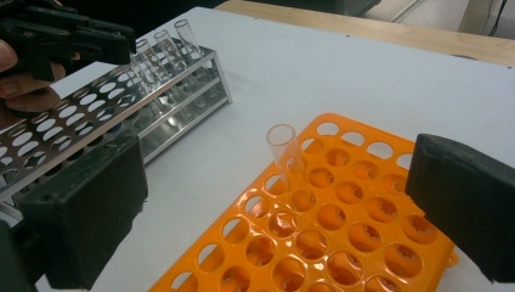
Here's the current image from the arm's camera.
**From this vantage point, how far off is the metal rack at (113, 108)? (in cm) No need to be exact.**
26

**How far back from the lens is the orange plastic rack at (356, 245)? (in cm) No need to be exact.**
16

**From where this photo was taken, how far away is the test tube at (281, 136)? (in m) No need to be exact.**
0.14

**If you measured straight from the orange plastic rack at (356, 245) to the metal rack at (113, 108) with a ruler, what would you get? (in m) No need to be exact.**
0.24

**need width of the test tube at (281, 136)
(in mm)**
13

